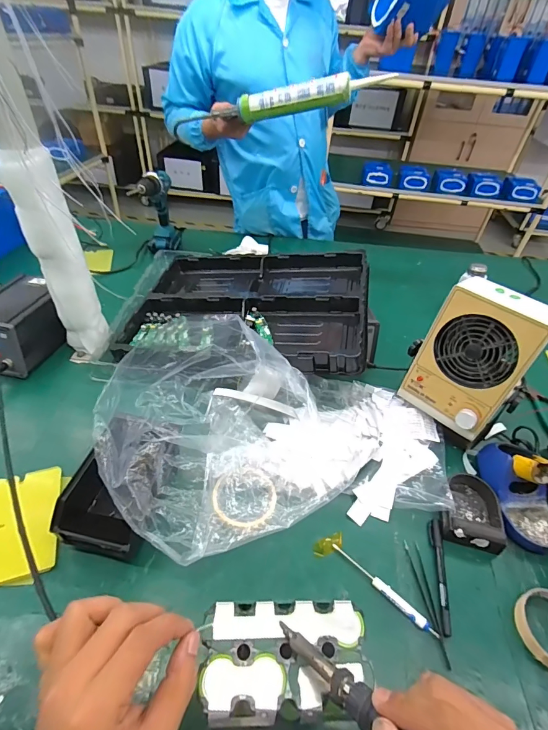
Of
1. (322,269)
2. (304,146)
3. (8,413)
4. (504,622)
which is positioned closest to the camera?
(504,622)

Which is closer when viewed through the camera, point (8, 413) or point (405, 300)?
point (8, 413)

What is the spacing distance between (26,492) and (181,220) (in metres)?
2.531

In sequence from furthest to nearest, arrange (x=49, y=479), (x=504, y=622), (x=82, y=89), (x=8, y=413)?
(x=82, y=89), (x=8, y=413), (x=49, y=479), (x=504, y=622)

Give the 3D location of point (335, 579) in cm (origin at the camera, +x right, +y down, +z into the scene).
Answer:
(7.8, 27.3, 45.8)

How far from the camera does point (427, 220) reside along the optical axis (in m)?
2.445

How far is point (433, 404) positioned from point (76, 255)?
653 mm

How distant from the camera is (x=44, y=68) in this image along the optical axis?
157.1 cm

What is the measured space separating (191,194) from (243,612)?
9.045ft

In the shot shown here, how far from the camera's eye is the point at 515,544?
0.497 m

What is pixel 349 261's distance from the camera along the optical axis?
0.781 metres

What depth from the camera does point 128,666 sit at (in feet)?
0.714

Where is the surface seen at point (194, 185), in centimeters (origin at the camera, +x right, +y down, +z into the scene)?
(-56.5, -127.2, 255.5)

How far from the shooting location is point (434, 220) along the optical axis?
2420 mm

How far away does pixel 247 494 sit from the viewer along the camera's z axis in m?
0.486

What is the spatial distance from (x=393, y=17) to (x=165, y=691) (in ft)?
3.977

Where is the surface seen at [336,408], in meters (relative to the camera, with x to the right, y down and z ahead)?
(0.108, 0.074, 0.622)

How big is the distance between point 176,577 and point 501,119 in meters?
2.827

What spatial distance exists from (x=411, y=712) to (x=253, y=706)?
0.398 ft

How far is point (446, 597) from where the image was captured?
0.445m

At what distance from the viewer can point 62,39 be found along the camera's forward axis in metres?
1.590

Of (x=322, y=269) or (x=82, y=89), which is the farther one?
(x=82, y=89)

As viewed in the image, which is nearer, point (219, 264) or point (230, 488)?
point (230, 488)
